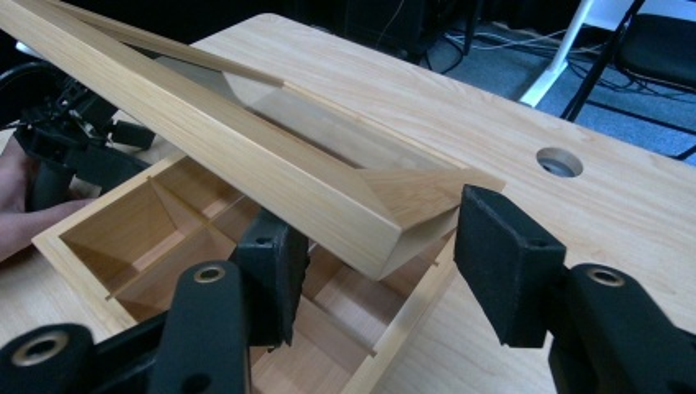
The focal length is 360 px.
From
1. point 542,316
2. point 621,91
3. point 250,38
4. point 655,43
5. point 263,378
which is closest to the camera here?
point 542,316

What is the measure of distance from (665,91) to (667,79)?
921 millimetres

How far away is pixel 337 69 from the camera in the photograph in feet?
1.705

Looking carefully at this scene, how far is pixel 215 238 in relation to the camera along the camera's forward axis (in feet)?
0.815

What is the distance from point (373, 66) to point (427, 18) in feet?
4.405

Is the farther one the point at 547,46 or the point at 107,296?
the point at 547,46

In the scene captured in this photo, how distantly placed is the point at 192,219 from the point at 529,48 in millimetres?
1981

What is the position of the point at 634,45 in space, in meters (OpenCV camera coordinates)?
(0.767, -0.405, 0.947)

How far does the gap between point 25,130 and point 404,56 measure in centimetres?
160.6

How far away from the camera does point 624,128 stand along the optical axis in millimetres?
1386

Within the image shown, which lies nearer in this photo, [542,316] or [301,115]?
[542,316]

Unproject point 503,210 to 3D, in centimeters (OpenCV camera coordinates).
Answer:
(3.7, 0.3, 8.4)

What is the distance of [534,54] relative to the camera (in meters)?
1.764

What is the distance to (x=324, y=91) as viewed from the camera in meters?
0.483

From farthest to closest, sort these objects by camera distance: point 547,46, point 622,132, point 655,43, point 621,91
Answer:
point 547,46 → point 621,91 → point 622,132 → point 655,43

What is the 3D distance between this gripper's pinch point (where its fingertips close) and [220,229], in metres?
0.170

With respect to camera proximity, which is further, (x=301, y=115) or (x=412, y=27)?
(x=412, y=27)

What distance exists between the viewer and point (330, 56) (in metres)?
0.546

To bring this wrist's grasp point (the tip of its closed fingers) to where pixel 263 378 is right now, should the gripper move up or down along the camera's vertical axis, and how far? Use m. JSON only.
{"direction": "down", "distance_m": 0.117}

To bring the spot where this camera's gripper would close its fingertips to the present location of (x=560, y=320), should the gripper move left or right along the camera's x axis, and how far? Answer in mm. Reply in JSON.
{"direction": "right", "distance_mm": 32}

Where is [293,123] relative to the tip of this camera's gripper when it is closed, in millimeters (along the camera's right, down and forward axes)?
(-58, -72, 210)

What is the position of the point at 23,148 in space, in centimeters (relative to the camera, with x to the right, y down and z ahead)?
(-24.4, -3.6, 26.7)

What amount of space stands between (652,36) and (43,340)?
1.359m

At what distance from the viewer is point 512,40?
183.1 centimetres

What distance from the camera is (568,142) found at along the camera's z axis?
42.1cm

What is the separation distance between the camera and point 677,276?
0.304 meters

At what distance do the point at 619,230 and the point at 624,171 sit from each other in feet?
0.306
